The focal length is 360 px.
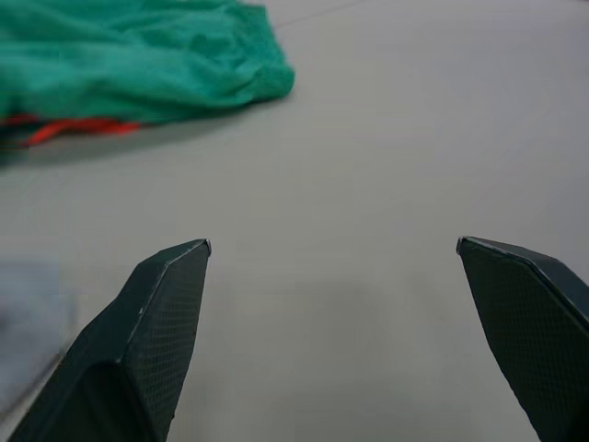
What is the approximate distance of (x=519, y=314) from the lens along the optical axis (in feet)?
0.24

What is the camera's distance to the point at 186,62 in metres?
0.26

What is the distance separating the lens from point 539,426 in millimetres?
68

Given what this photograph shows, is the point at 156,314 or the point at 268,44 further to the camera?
the point at 268,44

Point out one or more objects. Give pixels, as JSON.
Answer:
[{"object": "shorts", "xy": [138, 60]}]

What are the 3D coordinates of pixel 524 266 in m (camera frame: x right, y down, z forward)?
(0.046, 0.009, 0.072)

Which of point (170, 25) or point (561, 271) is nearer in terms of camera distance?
point (561, 271)

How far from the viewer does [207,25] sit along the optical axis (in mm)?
290

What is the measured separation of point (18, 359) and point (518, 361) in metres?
0.15

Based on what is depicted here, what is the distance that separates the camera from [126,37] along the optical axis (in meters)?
0.28

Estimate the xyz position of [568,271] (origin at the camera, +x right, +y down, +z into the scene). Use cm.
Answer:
(5.3, 1.0, 6.9)

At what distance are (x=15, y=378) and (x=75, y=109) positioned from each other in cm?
16.2

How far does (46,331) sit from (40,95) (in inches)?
5.99

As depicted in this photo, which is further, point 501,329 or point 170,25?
point 170,25

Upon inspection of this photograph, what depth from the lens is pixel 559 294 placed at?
0.06 meters

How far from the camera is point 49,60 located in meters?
0.23

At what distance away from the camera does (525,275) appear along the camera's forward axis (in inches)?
2.82
